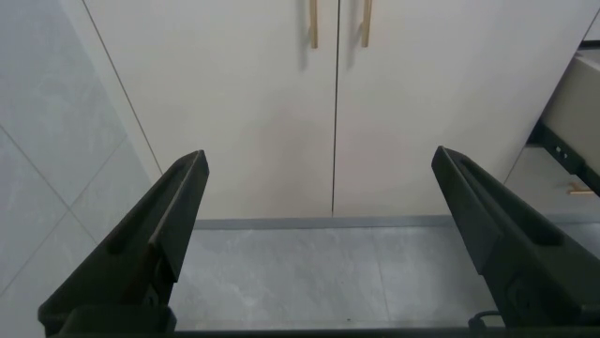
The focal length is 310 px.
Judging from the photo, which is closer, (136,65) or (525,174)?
(136,65)

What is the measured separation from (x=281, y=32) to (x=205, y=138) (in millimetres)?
274

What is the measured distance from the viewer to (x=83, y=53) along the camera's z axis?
0.519 m

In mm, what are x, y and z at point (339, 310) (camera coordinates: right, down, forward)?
(100, 328, 723)

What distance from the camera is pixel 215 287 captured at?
78.2 cm

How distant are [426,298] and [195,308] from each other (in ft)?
1.857

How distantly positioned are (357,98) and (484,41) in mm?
222

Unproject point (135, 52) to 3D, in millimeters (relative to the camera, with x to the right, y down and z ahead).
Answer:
(-283, -211, 523)

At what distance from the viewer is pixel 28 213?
419 millimetres

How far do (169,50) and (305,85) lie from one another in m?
0.244

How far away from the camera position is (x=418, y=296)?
0.735 m

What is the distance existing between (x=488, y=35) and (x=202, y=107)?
0.518 m

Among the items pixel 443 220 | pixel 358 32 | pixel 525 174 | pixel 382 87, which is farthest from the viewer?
pixel 443 220

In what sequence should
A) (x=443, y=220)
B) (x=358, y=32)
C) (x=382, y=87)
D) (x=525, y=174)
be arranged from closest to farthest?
1. (x=358, y=32)
2. (x=382, y=87)
3. (x=525, y=174)
4. (x=443, y=220)

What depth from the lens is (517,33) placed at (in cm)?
47.9

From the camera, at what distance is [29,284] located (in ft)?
1.375

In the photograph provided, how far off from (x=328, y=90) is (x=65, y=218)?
1.610 ft

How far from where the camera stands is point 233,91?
1.859 ft

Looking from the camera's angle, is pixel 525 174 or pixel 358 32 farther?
pixel 525 174

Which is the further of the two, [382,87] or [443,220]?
[443,220]

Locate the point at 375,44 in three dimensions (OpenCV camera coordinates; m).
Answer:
(0.129, -0.214, 0.501)

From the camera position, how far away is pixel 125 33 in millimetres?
502

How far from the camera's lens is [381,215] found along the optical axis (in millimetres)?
788
